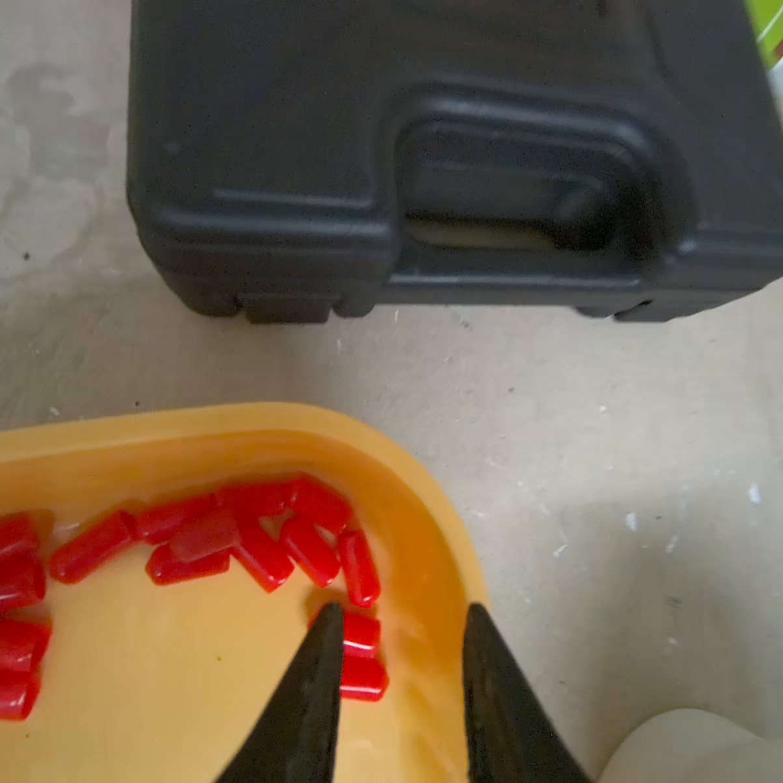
<question>To center the gripper's aim on the yellow tray seen at column 166, row 661, which vertical direction in the camera picture?
(A) down
(B) up</question>
<answer>A</answer>
<question>Which way should the end effector shift to line up with the yellow tray seen at column 166, row 661, left or right?
(A) right
(B) left</question>
<answer>B</answer>
<question>Do you know how far the fingertips are from the black case seen at column 374, row 151?
(A) 0.11 m
(B) 0.22 m</question>
<answer>A</answer>
<question>Tool tip moves 0.01 m along its heading. Still short of the yellow tray seen at column 166, row 661 afterwards?
(A) Yes
(B) No</question>
<answer>A</answer>
